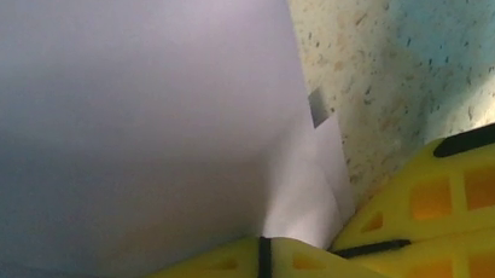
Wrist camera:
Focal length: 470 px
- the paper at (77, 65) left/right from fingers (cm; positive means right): -2.4
